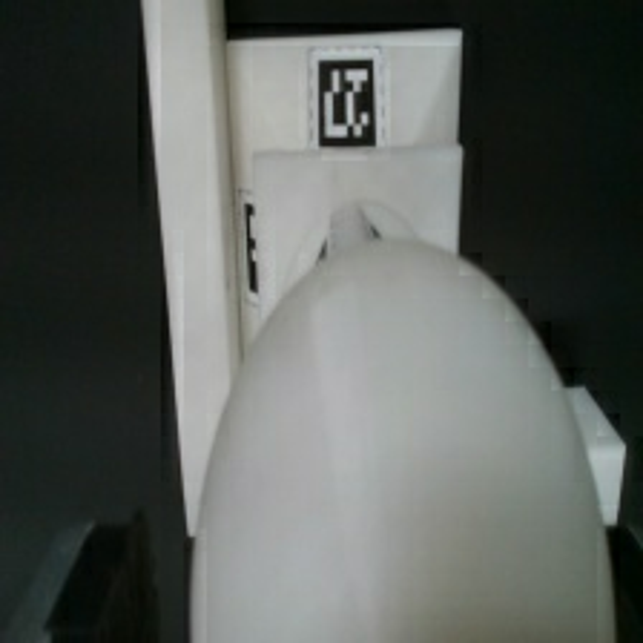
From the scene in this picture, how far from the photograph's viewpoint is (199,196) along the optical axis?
0.506 feet

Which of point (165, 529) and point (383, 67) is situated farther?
point (165, 529)

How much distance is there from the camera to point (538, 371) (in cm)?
6.2

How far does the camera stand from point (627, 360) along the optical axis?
0.658ft

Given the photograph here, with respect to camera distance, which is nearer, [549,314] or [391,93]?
[391,93]

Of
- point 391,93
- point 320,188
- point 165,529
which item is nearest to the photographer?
point 320,188

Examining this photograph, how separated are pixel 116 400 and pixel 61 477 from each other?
3.5 cm

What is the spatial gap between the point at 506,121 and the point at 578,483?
13.6 centimetres

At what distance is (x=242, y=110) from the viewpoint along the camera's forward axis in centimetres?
16.7

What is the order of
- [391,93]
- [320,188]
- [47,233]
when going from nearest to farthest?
[320,188] < [391,93] < [47,233]

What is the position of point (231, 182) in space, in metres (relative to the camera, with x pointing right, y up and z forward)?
(-0.035, 0.028, 0.167)

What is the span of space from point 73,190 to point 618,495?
22.5 cm

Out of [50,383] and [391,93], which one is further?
[50,383]

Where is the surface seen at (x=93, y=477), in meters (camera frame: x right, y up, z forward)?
(-0.105, -0.041, 0.206)

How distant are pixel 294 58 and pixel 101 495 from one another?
0.460 ft

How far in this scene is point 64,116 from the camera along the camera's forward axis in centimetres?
17.5

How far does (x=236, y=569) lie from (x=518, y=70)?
16.4 cm

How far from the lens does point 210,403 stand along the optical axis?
170 millimetres

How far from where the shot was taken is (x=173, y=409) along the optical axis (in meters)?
0.200

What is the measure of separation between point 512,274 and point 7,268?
8.23 inches

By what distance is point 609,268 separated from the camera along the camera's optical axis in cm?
19.2

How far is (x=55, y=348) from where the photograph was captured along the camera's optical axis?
0.193m

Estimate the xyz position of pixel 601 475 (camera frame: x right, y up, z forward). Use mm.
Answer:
(106, -35, 176)
